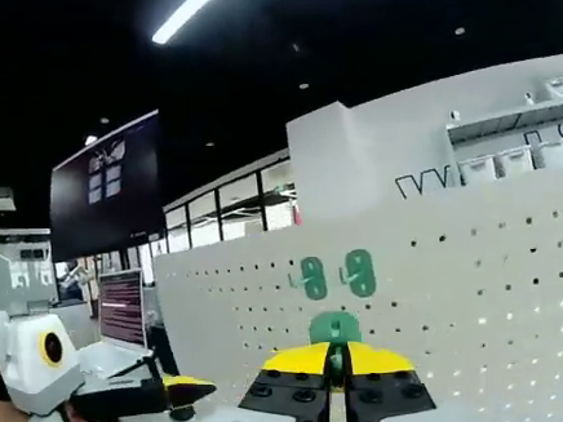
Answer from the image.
[request] Check: the spot at pixel column 238, row 374 nearer than 150mm to camera? Return JSON.
[reply] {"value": false}
[request] Check: the spot at pixel column 249, row 214 nearer than 8200mm to camera? Return JSON.
[reply] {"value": true}
[request] Check: the spot at pixel column 122, row 178 nearer than 2000mm to camera? Return JSON.
[reply] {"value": true}
[request] Check: the spot at pixel column 500, row 105 nearer than 1000mm to camera? Return JSON.
[reply] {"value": false}
[request] Check: the spot at pixel column 364, row 318 nearer than 600mm to camera? Return JSON.
[reply] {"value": true}
[request] Check: the spot at pixel column 402, row 346 nearer than 400mm to camera? Return JSON.
[reply] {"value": true}
[request] 710mm — is the spot at pixel column 371, row 14 closer than that to the camera? Return JSON.
[reply] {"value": false}
[request] How far apart are the spot at pixel column 238, row 374 and the spot at pixel column 364, row 318 in real space, point to point in millimetres? Return JSON.
[reply] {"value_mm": 231}
